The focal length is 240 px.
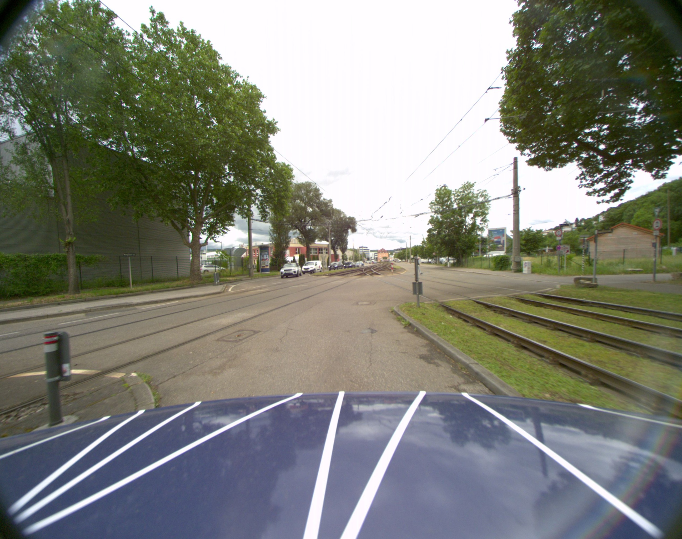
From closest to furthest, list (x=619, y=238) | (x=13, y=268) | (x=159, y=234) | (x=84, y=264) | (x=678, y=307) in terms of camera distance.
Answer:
1. (x=678, y=307)
2. (x=13, y=268)
3. (x=84, y=264)
4. (x=159, y=234)
5. (x=619, y=238)

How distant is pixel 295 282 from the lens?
19863 mm

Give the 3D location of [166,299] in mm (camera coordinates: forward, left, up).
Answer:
(11778, 8627, -1345)

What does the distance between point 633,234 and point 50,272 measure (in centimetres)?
5637

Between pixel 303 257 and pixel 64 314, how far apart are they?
44.2 m

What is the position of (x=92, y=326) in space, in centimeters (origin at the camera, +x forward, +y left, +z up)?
(712, 742, -162)

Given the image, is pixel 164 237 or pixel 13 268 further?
pixel 164 237

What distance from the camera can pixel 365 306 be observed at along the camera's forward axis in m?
7.71

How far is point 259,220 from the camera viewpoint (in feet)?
101

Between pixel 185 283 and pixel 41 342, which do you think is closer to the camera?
pixel 41 342

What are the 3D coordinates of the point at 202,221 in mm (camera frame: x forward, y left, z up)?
(22913, 13338, 4796)

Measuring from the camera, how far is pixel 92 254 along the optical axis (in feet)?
67.2

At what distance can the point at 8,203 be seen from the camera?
1348 centimetres

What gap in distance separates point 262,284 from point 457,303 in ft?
48.8

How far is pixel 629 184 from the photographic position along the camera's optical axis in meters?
13.1

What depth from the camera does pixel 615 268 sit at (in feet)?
59.5

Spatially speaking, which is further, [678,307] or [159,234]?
[159,234]

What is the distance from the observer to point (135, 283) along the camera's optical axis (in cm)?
2141

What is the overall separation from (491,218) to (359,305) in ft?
134

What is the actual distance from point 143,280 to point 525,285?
29632 millimetres

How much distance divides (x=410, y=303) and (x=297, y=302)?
506 centimetres

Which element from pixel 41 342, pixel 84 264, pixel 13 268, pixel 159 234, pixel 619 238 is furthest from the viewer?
pixel 619 238

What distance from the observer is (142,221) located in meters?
24.3
